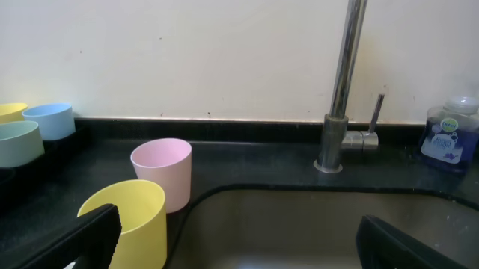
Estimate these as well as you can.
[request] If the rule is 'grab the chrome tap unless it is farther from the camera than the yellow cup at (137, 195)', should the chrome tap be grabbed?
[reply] no
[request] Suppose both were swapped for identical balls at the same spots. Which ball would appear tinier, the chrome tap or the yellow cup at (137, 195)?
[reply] the chrome tap
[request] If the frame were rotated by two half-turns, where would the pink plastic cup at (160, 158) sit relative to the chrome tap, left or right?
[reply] left
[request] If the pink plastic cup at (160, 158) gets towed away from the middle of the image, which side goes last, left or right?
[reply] right
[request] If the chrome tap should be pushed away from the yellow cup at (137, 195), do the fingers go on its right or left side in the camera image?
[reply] left
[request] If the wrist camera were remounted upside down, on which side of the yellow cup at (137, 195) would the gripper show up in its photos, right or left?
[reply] left
